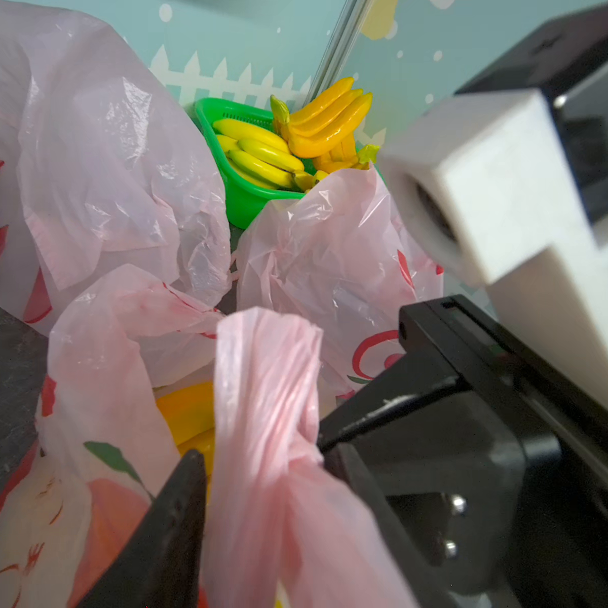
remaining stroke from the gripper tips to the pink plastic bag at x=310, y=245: 28.5 centimeters
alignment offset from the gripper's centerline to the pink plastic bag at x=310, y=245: right by 4.8 centimeters and down by 3.3 centimeters
